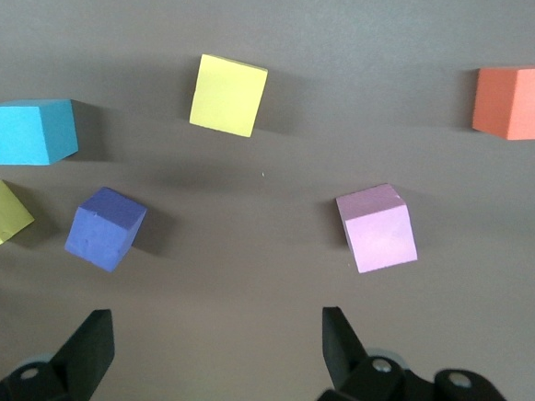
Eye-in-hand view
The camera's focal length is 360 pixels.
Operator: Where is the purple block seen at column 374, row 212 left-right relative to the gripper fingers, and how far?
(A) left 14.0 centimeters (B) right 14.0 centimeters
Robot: (B)
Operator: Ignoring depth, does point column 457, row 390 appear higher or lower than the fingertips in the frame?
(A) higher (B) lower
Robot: (B)
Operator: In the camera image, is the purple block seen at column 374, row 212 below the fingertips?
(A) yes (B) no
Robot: (B)
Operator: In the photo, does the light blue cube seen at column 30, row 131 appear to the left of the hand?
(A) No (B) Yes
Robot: (B)
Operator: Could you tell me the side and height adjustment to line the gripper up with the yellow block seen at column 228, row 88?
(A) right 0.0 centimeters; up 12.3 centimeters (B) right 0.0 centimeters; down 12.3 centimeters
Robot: (A)
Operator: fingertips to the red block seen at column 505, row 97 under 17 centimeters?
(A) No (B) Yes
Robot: (A)
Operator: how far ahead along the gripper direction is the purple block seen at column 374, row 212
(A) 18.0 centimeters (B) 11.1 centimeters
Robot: (A)
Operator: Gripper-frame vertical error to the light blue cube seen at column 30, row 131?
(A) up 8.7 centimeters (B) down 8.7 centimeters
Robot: (A)
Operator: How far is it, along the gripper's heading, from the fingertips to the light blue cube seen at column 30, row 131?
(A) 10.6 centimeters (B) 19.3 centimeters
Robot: (B)
